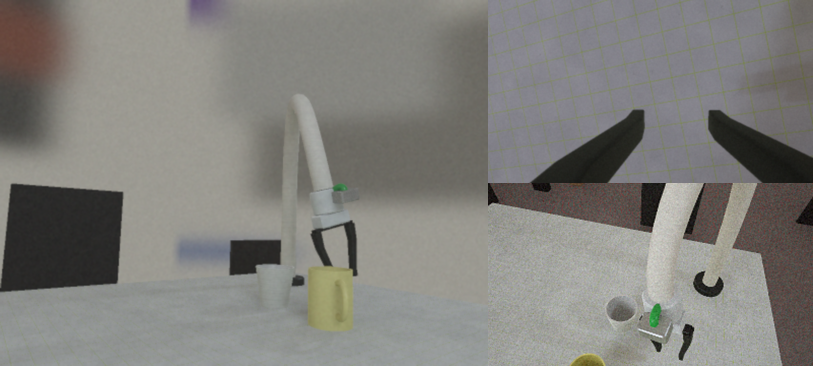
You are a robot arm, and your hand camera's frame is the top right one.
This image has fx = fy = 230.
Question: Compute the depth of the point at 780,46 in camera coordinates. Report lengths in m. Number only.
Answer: 0.180

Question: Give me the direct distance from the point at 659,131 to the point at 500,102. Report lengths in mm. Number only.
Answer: 184

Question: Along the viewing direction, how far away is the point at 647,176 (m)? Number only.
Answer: 0.229

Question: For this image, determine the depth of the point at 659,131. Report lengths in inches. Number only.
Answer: 8.6

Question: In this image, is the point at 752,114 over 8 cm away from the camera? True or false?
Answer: True

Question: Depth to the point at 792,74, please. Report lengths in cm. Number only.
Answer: 18.0

